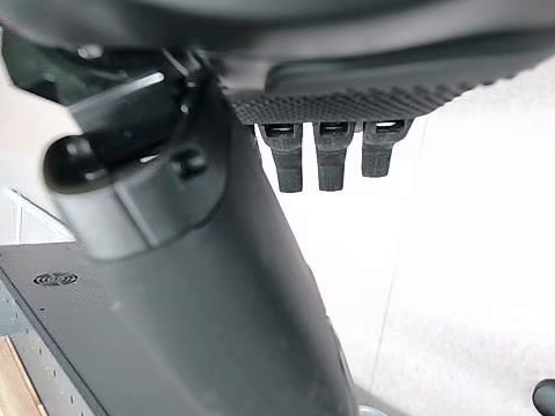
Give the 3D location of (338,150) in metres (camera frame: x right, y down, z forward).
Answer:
(0.027, -0.025, 0.156)

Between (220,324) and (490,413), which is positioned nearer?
(220,324)

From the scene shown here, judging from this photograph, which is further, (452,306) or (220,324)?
(452,306)

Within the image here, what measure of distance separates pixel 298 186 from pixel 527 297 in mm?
489

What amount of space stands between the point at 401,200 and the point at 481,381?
316 millimetres

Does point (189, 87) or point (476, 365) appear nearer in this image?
point (189, 87)

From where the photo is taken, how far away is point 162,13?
4.6 cm

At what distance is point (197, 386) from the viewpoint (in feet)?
0.203

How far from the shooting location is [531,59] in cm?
5.7

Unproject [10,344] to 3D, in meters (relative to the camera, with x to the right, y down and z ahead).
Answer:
(-0.668, 0.344, 0.877)

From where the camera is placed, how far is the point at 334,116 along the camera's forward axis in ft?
0.288

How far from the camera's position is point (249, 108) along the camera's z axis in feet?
0.262

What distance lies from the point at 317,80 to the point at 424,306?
23.96 inches

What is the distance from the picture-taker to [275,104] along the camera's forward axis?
0.253ft

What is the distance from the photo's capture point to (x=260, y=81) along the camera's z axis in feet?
0.203

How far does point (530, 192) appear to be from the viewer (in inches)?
19.32

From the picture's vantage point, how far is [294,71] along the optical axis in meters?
0.059

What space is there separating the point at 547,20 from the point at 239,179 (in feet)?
0.169

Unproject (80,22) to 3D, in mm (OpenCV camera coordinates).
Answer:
(-25, -24, 47)

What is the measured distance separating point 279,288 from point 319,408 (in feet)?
0.098

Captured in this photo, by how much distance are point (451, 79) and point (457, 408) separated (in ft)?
2.145
